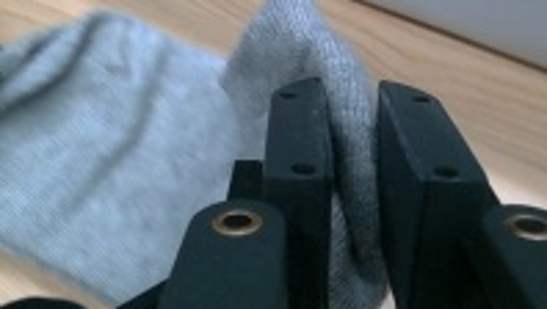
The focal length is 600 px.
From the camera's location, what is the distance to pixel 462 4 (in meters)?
0.178

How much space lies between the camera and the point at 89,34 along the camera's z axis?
0.181 metres

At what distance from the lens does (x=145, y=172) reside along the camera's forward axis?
0.556 ft

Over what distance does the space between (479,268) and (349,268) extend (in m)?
0.029

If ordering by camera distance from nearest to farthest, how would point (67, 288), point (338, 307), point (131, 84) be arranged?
1. point (338, 307)
2. point (67, 288)
3. point (131, 84)

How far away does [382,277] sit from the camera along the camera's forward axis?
3.77 inches

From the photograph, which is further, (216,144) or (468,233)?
(216,144)

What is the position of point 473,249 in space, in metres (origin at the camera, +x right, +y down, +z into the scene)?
(0.024, 0.011, 0.071)

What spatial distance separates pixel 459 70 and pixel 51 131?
0.125 meters

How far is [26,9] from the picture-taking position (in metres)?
0.216

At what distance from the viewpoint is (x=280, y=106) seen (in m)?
0.091

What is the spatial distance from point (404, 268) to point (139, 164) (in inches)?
4.21

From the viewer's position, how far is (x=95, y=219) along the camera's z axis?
0.537ft

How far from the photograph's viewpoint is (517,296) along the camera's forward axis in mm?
59

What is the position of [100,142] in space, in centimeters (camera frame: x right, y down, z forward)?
(-4.9, -0.4, 17.3)

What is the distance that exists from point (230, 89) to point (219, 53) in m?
0.033

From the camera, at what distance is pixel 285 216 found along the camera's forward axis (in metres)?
0.075

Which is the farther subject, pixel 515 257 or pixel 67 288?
pixel 67 288

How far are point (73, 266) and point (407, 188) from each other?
105 millimetres

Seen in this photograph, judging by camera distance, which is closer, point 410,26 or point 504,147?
point 504,147

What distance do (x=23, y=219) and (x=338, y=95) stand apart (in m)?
0.105

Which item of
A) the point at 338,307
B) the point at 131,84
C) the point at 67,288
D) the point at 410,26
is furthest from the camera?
the point at 410,26

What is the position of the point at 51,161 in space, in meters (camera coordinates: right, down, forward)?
(-0.061, 0.002, 0.170)
